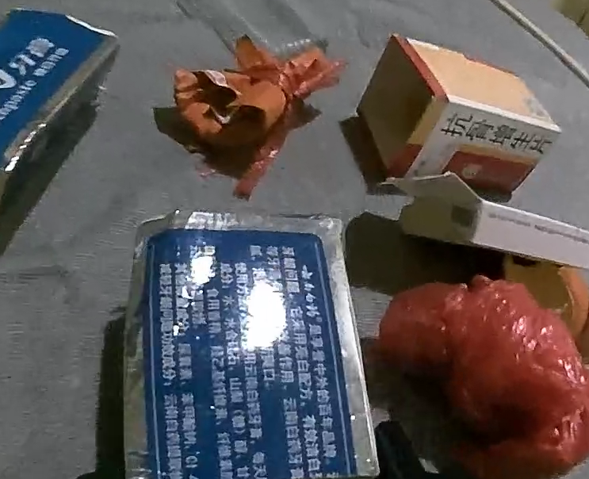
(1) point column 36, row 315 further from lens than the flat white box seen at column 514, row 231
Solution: Nope.
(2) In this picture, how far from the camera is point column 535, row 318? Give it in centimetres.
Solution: 13.4 cm, roughly.
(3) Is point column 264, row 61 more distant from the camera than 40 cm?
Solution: Nope.
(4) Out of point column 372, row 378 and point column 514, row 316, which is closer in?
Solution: The nearer one is point column 514, row 316.
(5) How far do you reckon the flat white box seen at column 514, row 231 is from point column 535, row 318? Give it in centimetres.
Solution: Roughly 3.8 cm.
